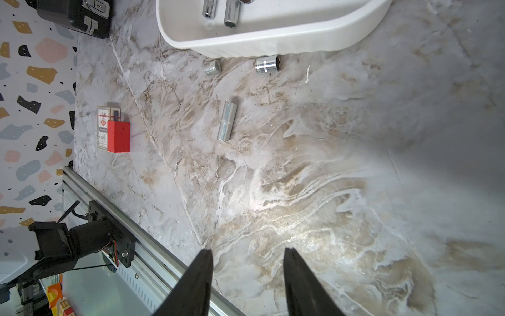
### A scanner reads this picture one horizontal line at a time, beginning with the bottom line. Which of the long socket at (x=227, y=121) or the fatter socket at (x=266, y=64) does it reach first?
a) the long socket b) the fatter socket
a

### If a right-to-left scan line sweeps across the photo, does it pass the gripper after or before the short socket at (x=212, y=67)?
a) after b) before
b

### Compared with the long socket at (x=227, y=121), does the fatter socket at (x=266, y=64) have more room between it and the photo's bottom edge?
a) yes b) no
a

